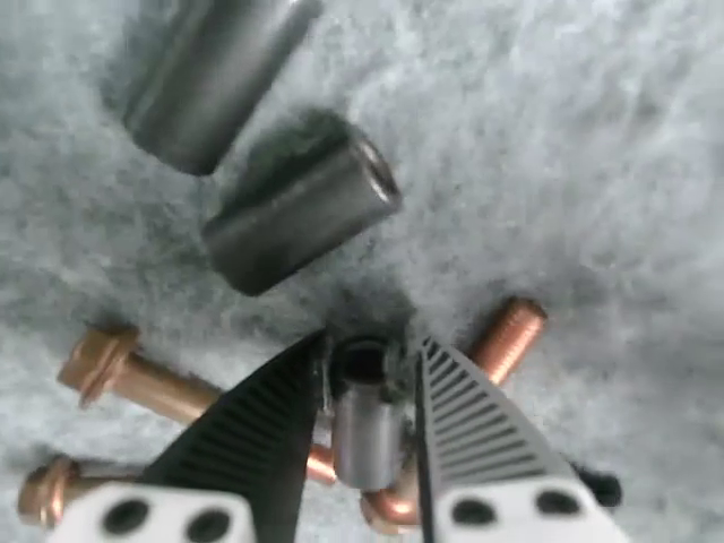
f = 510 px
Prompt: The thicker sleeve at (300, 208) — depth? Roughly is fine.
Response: Around 9 centimeters.

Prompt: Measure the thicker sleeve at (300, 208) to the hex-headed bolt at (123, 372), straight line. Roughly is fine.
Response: Around 6 centimeters.

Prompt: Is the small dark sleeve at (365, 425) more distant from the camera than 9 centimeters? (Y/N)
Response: Y.

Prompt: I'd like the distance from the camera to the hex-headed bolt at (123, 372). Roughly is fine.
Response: Around 11 centimeters.

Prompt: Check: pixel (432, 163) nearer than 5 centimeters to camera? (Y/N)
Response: N.

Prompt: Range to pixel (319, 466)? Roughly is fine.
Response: Around 13 centimeters.

